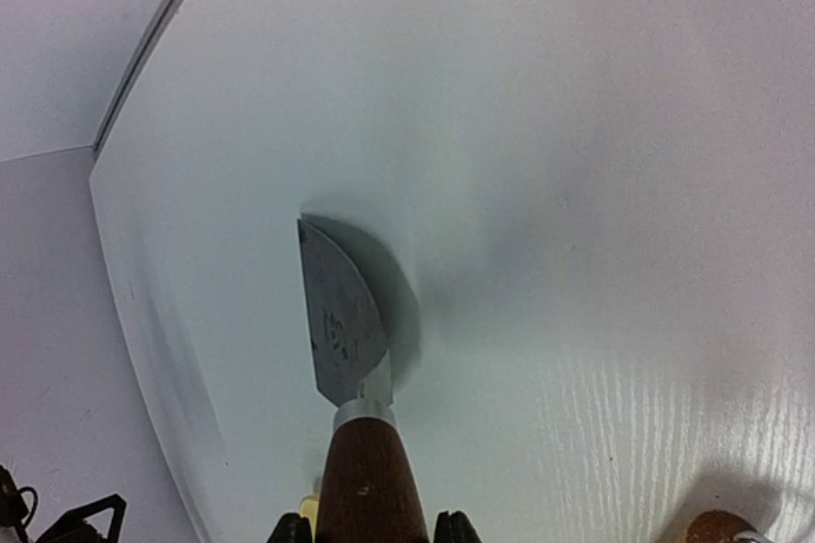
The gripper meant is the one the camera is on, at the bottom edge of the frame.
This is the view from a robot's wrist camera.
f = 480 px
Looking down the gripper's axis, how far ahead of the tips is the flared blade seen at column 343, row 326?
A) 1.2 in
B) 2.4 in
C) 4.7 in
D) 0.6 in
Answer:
C
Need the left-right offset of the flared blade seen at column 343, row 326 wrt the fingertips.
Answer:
0.8 in to the left.
